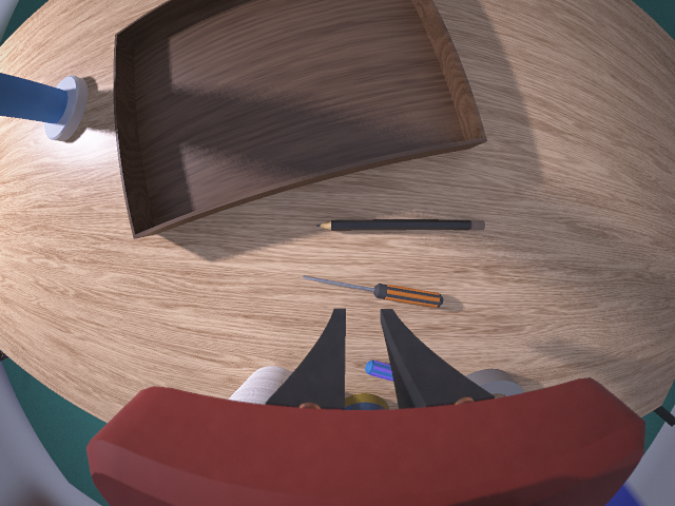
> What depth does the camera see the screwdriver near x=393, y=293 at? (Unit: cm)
Approximately 23.0 centimeters.
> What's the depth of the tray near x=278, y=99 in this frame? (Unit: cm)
About 21.6 centimeters from the camera.
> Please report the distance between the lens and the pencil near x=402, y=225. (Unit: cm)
22.5 centimeters from the camera.
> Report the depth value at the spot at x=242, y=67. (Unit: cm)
The spot at x=242, y=67 sits about 21.1 centimeters away.
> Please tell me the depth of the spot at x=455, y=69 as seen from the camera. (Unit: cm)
18.1 centimeters, roughly.
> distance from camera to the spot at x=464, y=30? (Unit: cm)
It's 19.6 centimeters away.
